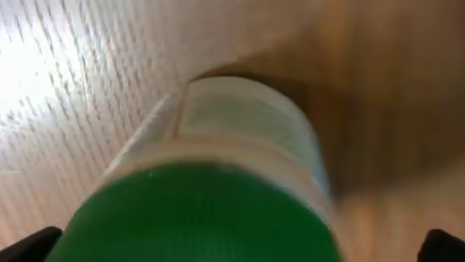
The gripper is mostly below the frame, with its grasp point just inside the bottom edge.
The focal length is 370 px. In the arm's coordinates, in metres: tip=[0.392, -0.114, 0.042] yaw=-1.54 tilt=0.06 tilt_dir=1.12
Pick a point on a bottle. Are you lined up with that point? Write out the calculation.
Bottle: at (213, 211)
Where the gripper would land: (244, 152)
Gap right in the picture ≈ -0.003 m
Gap up in the picture ≈ 0.026 m (as if seen from straight overhead; perspective puts the point's pixel below the landing spot)
Picture right, in the arm's axes = (cos(yaw), sin(yaw)) = (cos(-1.54), sin(-1.54)) = (0.031, -1.000)
Picture up, in the arm's axes = (-sin(yaw), cos(yaw)) = (1.000, 0.031)
Move = gap right × picture right + gap up × picture up = -0.003 × (0.031, -1.000) + 0.026 × (1.000, 0.031) = (0.026, 0.004) m
New position = tip + move = (0.392, -0.114) + (0.026, 0.004) = (0.418, -0.110) m
Distance to move = √(0.026² + 0.004²) = 0.026 m
Lined up (within 0.02 m)? 0.026 ≥ 0.02, so no
